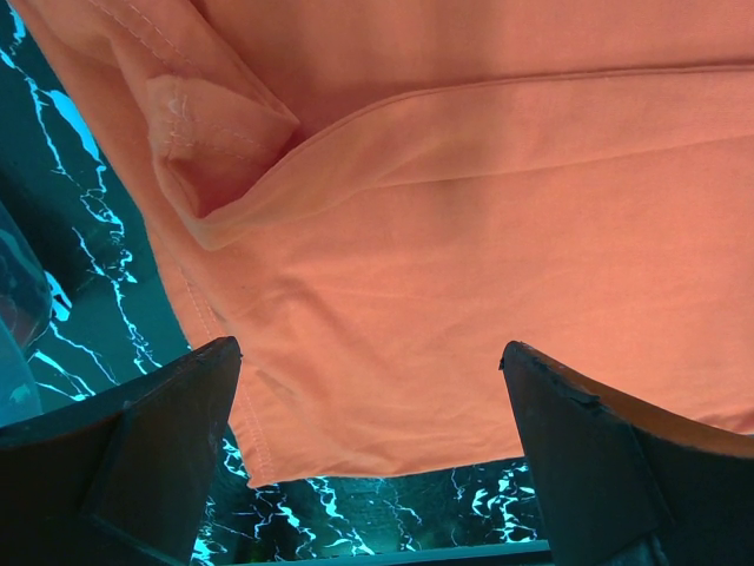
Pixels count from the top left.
Prompt: The distance from the gripper fingertips to the orange fabric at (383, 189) is what? Reply in plain English.
Response: roughly 6.9 centimeters

